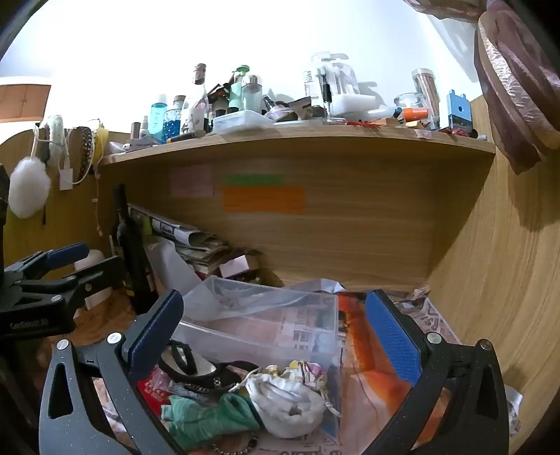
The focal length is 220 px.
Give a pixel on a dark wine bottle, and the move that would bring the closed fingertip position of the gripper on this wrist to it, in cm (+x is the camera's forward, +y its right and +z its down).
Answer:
[133,252], offset (25.9, -30.0, 0.6)

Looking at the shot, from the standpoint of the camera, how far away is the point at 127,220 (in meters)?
0.39

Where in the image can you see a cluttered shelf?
[298,140]

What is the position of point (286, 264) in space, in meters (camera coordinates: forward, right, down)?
(0.528, 0.030, 0.078)

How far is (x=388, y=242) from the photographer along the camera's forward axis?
445 millimetres

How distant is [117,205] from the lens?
36.8 centimetres

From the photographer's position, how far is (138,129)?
0.37 metres

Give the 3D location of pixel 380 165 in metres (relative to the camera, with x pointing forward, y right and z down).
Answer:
(0.412, 0.230, -0.143)

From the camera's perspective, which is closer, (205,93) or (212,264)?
(205,93)

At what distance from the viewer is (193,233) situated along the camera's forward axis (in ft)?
1.61

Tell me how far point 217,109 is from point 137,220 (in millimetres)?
323

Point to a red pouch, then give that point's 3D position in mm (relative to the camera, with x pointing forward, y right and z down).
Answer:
(152, 392), at (195, -163, 215)

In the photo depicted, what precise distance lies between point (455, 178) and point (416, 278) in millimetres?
258

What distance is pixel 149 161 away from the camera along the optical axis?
1.429ft

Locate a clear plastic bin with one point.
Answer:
[266,315]

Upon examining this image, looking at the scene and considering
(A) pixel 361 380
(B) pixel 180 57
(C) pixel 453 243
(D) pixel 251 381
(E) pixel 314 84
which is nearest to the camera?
(D) pixel 251 381

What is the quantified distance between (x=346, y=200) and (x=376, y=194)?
0.226 feet

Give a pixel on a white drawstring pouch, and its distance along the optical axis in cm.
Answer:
(287, 403), 17.0 cm

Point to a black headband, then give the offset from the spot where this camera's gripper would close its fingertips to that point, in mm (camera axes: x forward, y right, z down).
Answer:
(207, 375), offset (69, -77, 125)

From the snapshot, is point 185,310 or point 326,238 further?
point 326,238

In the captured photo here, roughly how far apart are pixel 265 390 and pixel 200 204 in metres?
0.49

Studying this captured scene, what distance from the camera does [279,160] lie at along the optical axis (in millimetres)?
475

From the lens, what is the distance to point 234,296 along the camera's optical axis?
43.3 cm
